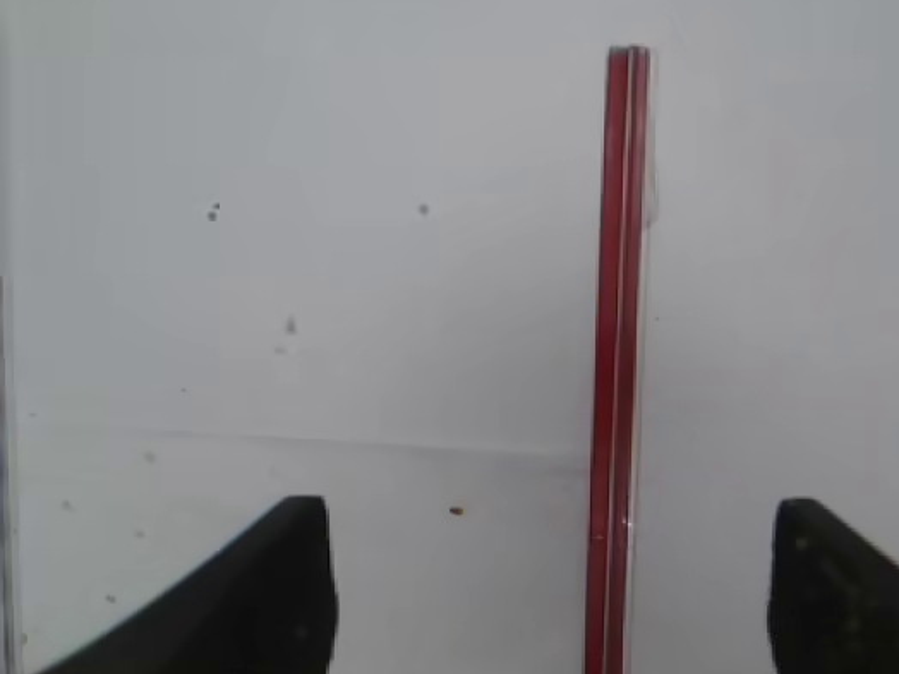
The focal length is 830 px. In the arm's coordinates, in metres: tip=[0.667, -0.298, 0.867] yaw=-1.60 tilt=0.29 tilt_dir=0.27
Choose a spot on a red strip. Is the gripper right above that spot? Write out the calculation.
Red strip: pixel (621, 393)
Where the gripper would land: (583, 421)
Offset right in the picture ≈ 0.010 m
Offset up in the picture ≈ 0.007 m
Picture right, in the arm's axes = (cos(yaw), sin(yaw)) = (cos(-1.60), sin(-1.60)) = (-0.029, -1.000)
Picture up, in the arm's axes = (-sin(yaw), cos(yaw)) = (1.000, -0.029)
Move = offset right * picture right + offset up * picture up = 0.010 * (-0.029, -1.000) + 0.007 * (1.000, -0.029) = (0.007, -0.010) m
New position = tip + move = (0.667, -0.298) + (0.007, -0.010) = (0.674, -0.308) m
Length of the move = sqrt(0.007^2 + (-0.010)^2) = 0.012 m
Lined up (within 0.02 m)? 0.012 < 0.02, so yes
